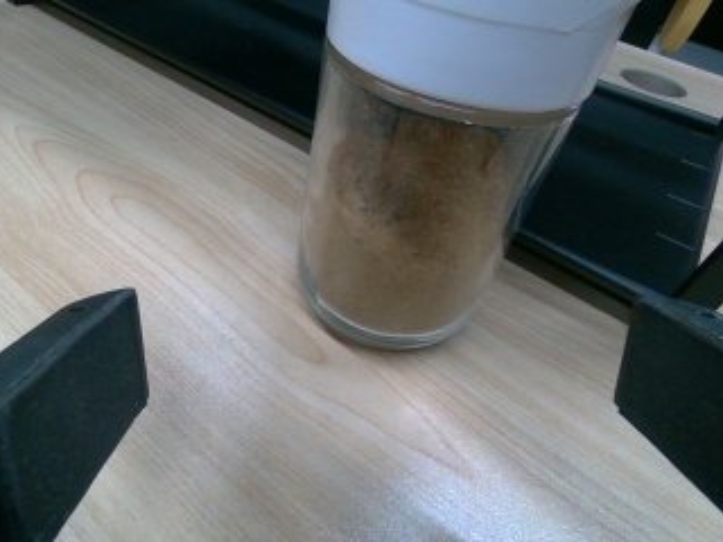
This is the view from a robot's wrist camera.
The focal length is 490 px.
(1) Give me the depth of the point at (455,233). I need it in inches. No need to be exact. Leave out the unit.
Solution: 4
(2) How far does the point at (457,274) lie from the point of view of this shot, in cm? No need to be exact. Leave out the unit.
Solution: 11
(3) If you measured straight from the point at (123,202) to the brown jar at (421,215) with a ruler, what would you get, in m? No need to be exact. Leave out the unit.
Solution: 0.10
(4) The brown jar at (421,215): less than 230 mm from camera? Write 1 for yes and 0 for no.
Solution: 1
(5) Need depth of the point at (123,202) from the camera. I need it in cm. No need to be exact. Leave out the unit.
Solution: 15
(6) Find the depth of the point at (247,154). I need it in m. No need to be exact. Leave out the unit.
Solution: 0.18
